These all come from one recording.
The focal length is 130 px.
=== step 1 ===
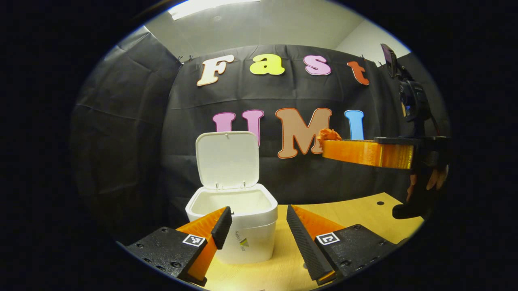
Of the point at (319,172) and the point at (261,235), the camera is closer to the point at (261,235).
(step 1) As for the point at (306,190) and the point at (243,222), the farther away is the point at (306,190).
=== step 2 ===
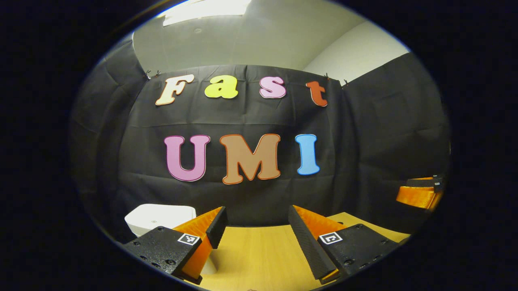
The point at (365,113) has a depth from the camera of 63.3 centimetres.
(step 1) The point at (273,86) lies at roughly 67.6 centimetres from the camera.
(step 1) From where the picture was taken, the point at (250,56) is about 69.7 centimetres away.
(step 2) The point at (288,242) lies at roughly 42.5 centimetres from the camera.
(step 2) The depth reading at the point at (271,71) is 80.0 centimetres.
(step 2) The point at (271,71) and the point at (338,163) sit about 86.3 centimetres from each other.
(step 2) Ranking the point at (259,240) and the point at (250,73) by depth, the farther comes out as the point at (250,73).
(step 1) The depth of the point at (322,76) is 61.3 centimetres.
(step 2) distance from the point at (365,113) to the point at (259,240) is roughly 109.2 centimetres
